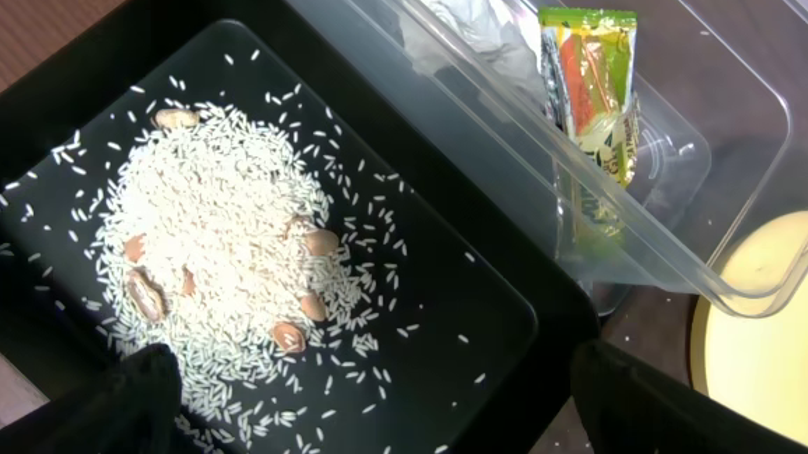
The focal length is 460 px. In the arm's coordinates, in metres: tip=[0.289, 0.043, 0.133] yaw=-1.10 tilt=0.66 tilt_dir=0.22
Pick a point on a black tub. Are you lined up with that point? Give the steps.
Black tub: at (501, 298)
Going straight down, the gripper lands at: (317, 321)
Offset right in the picture ≈ 0.099 m
Offset up in the picture ≈ 0.012 m
Picture right, in the arm's axes = (cos(yaw), sin(yaw)) = (cos(-1.10), sin(-1.10)) = (0.454, -0.891)
Picture up, in the arm's axes = (-sin(yaw), cos(yaw)) = (0.891, 0.454)
Move = offset right × picture right + offset up × picture up = 0.099 × (0.454, -0.891) + 0.012 × (0.891, 0.454) = (0.056, -0.083) m
Goal = tip + move = (0.289, 0.043) + (0.056, -0.083) = (0.345, -0.040) m
Length of the move = √(0.056² + (-0.083)²) = 0.100 m
Lined up (within 0.02 m)? 0.100 ≥ 0.02, so no
